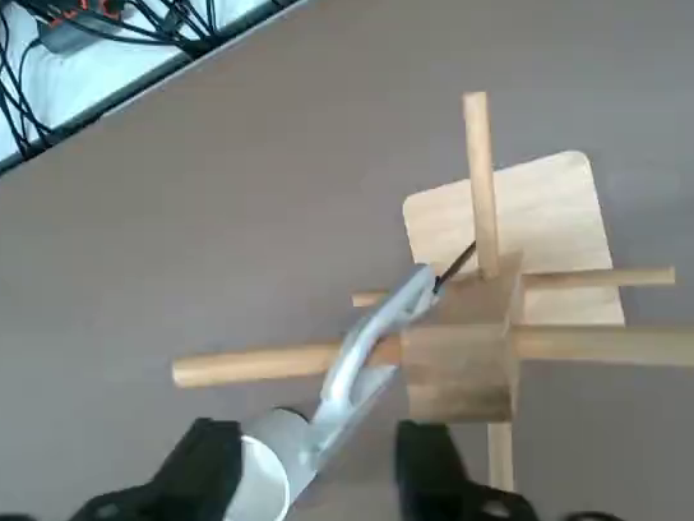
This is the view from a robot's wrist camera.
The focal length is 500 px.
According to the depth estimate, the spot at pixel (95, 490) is 629mm from the camera.
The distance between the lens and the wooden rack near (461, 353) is 115mm.
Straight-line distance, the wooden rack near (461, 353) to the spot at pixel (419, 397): 16mm.
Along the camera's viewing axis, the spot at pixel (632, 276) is 250mm out.
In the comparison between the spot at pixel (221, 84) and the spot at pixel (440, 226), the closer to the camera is the spot at pixel (440, 226).
